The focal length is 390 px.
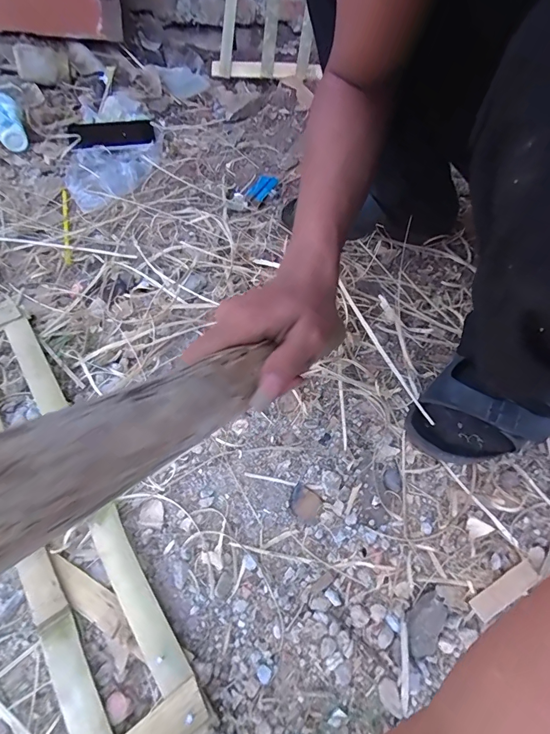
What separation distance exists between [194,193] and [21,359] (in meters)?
0.396

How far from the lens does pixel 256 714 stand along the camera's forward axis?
30.2 centimetres

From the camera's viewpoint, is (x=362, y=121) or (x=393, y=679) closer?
(x=393, y=679)

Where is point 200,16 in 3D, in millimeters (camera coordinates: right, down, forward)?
(-209, -983, 1081)

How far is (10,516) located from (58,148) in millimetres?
852

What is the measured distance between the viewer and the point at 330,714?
302 millimetres

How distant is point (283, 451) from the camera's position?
1.358ft

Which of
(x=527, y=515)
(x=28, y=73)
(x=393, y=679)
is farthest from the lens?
(x=28, y=73)

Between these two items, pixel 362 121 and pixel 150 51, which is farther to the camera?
pixel 150 51

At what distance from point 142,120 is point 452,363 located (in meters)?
0.791

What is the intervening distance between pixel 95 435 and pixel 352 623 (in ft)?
1.006

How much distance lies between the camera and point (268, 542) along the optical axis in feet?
1.210

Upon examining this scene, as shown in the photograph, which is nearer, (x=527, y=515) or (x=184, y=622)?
(x=184, y=622)

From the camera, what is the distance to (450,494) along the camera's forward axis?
1.295ft

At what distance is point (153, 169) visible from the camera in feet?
2.355

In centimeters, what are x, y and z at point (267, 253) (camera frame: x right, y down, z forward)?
(-1.2, -17.2, 58.3)

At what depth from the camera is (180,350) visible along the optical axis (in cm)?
50.1

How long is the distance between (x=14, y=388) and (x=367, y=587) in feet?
1.452

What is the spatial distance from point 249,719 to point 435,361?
15.97 inches

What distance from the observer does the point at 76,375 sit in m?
0.466

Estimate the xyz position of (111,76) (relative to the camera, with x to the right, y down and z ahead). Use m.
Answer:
(-0.366, -0.649, 0.862)

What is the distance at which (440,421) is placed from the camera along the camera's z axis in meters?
0.401

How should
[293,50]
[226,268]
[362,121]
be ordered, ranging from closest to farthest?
[362,121], [226,268], [293,50]
